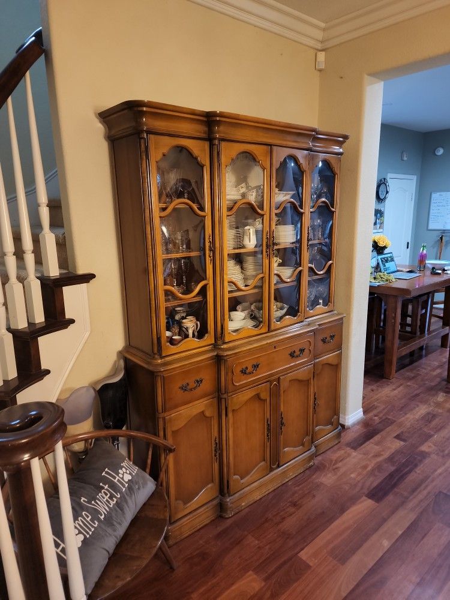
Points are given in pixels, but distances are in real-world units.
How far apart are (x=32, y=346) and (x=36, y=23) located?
7.40ft

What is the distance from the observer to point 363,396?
3.47m

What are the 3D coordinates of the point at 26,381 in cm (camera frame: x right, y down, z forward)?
(-82, 34, 165)

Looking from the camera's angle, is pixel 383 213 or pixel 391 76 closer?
pixel 391 76

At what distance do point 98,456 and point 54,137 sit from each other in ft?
4.58

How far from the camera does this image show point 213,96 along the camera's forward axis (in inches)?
86.8

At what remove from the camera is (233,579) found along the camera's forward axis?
5.82 feet

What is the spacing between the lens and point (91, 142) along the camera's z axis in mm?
1808

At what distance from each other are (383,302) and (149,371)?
3.25m

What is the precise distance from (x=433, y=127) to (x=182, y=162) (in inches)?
236

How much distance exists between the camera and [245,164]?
2014 millimetres

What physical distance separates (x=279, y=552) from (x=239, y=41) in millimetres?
2680

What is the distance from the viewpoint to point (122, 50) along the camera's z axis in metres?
1.84

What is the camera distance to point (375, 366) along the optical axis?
410 centimetres

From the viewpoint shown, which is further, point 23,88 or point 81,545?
point 23,88

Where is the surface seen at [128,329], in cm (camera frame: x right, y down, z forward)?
(-49, 15, 204)

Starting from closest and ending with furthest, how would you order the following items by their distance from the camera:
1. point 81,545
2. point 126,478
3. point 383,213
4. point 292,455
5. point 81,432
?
point 81,545 → point 126,478 → point 81,432 → point 292,455 → point 383,213

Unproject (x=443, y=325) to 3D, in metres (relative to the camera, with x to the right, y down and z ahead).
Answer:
(2.46, 0.29, 4.52)

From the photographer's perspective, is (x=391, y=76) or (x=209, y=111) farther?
(x=391, y=76)

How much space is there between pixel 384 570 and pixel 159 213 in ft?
6.16

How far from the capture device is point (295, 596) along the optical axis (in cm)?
169

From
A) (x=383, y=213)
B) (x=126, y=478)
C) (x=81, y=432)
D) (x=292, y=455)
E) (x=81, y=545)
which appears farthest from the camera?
(x=383, y=213)

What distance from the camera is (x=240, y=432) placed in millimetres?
2121
